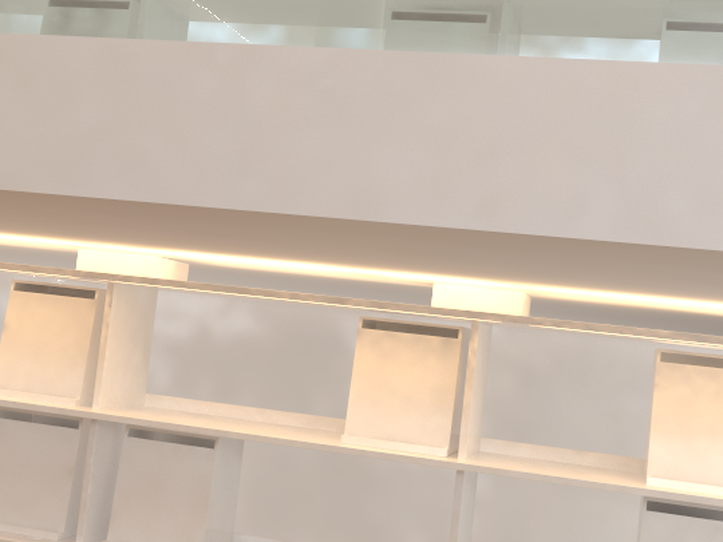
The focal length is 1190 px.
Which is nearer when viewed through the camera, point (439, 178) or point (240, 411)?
point (439, 178)

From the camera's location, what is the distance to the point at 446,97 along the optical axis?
1.50m

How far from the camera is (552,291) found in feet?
8.70

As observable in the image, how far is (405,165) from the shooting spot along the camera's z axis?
1.51m

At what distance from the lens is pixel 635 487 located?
2534mm

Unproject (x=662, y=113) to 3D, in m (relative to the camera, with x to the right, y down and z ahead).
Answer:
(0.36, -0.19, 1.45)

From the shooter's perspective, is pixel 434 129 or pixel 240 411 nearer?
pixel 434 129

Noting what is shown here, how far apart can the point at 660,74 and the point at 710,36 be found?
0.15m

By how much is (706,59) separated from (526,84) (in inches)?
9.8

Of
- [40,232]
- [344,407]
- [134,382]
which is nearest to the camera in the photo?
[40,232]

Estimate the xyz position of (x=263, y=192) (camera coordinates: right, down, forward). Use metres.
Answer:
(-0.13, -0.10, 1.55)

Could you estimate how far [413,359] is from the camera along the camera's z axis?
2781 millimetres

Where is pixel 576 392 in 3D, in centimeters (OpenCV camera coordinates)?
(119, 67, 669)

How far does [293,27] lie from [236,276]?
2.14 m

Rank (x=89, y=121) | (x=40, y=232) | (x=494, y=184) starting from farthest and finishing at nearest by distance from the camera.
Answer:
(x=40, y=232) > (x=89, y=121) > (x=494, y=184)

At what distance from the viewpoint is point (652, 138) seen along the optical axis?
4.75 ft

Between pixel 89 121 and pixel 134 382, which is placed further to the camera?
pixel 134 382

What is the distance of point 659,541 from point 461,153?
146cm

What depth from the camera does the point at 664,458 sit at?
8.65 feet

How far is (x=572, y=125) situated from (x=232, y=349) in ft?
19.0

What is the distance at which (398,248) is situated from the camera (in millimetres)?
1907

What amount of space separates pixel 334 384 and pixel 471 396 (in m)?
4.31

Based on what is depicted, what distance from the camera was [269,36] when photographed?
66.0 inches
